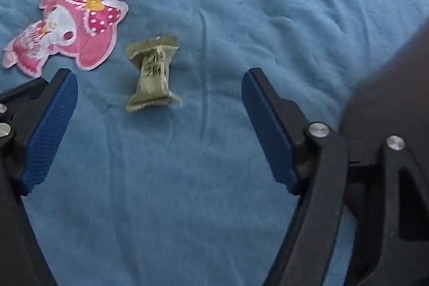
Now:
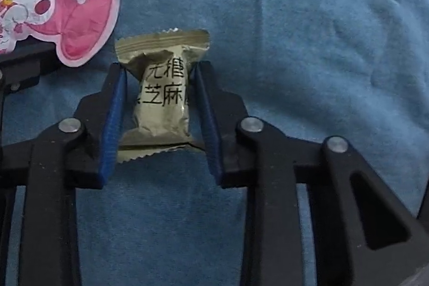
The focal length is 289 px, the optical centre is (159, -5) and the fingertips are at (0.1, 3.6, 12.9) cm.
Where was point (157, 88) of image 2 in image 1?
[149, 69]
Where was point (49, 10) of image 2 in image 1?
[72, 38]
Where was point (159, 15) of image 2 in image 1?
[147, 31]
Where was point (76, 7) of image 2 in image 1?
[89, 38]
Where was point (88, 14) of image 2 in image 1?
[97, 42]
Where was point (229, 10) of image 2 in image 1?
[187, 26]
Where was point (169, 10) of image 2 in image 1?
[153, 28]
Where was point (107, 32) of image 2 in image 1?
[108, 51]
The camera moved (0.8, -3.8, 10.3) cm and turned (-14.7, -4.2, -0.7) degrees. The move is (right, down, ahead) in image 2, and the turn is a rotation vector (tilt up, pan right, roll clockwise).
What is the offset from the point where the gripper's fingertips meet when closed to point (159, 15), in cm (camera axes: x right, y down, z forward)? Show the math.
In image 1: (147, 31)
Lens distortion: small
Corrected for the turn = (147, 31) rotated by (14.7, 4.2, 0.7) degrees = (168, -44)
Disparity in y = -44 − 15 = -59 px
Pixels from centre = -44 − (-5) = -39 px
Depth = (focal length × move down − pixels from centre × move ahead) ÷ disparity = (289 × (-3.8) − (-39) × 10.3) ÷ (-59) = (-1098.2 − (-401.7)) ÷ (-59) = -696.5 ÷ (-59) = 11.8 cm
Right of the camera = (x − centre x) × depth ÷ focal length = (159 − 159) × 11.8 ÷ 289 = 0.0 cm
Down from the camera = (y − centre y) × depth ÷ focal length = (15 − (-5)) × 11.8 ÷ 289 = 0.8 cm
Offset = (right, down, depth) − fingertips = (0.0, 0.8, 11.8) − (0.1, 3.6, 12.9) = (-0.1, -2.8, -1.1) cm
Would closing now pinch that exact spot? no
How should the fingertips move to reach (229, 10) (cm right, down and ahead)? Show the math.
In image 1: (187, 26)
Lens distortion: small
Corrected for the turn = (187, 26) rotated by (14.7, 4.2, 0.7) degrees = (209, -48)
Disparity in y = -48 − 10 = -58 px
Pixels from centre = -48 − (-5) = -43 px
Depth = (focal length × move down − pixels from centre × move ahead) ÷ disparity = (289 × (-3.8) − (-43) × 10.3) ÷ (-58) = (-1098.2 − (-442.9)) ÷ (-58) = -655.3 ÷ (-58) = 11.3 cm
Right of the camera = (x − centre x) × depth ÷ focal length = (229 − 159) × 11.3 ÷ 289 = 2.7 cm
Down from the camera = (y − centre y) × depth ÷ focal length = (10 − (-5)) × 11.3 ÷ 289 = 0.6 cm
Offset = (right, down, depth) − fingertips = (2.7, 0.6, 11.3) − (0.1, 3.6, 12.9) = (2.6, -3.0, -1.6) cm
Would closing now pinch that exact spot? no
